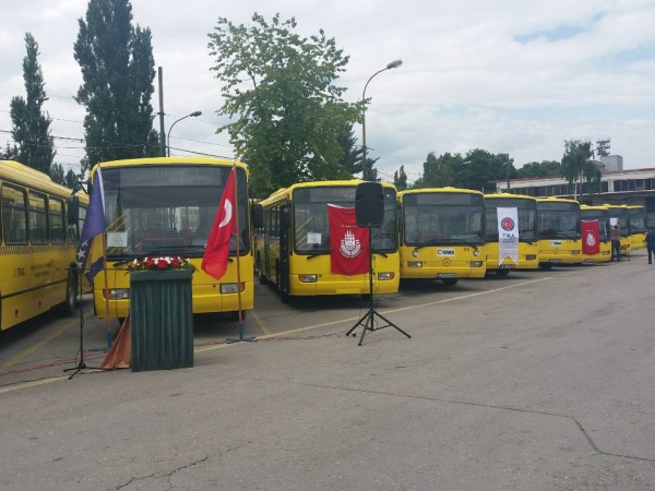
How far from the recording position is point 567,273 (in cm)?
2725

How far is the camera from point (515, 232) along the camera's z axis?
23311 mm

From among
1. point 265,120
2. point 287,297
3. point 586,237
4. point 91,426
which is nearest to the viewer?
point 91,426

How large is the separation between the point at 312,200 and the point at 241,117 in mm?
9618

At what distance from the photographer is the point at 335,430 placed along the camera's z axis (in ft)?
18.9

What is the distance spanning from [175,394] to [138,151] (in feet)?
113

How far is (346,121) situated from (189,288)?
1602 centimetres

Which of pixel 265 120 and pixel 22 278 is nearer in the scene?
pixel 22 278

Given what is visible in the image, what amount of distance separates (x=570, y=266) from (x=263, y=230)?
56.1ft

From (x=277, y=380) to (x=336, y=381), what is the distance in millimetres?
690

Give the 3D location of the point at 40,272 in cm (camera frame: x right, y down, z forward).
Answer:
(-541, 50, 1301)

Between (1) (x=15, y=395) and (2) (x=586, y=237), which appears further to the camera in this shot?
(2) (x=586, y=237)

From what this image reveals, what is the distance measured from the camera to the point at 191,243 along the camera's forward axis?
37.6ft

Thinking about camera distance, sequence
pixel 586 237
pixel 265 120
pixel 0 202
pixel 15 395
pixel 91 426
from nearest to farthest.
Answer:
pixel 91 426 < pixel 15 395 < pixel 0 202 < pixel 265 120 < pixel 586 237

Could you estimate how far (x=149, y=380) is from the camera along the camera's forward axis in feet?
26.7

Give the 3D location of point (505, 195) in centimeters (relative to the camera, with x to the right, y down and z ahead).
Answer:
(659, -183, 2569)

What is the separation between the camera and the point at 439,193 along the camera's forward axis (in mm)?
19735

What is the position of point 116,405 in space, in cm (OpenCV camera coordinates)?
(-211, 160, 689)

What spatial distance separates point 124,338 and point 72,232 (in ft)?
28.7

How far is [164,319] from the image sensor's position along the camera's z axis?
876 centimetres

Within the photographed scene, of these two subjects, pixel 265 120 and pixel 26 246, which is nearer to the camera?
pixel 26 246

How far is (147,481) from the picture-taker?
4647 mm

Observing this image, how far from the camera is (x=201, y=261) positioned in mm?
11292
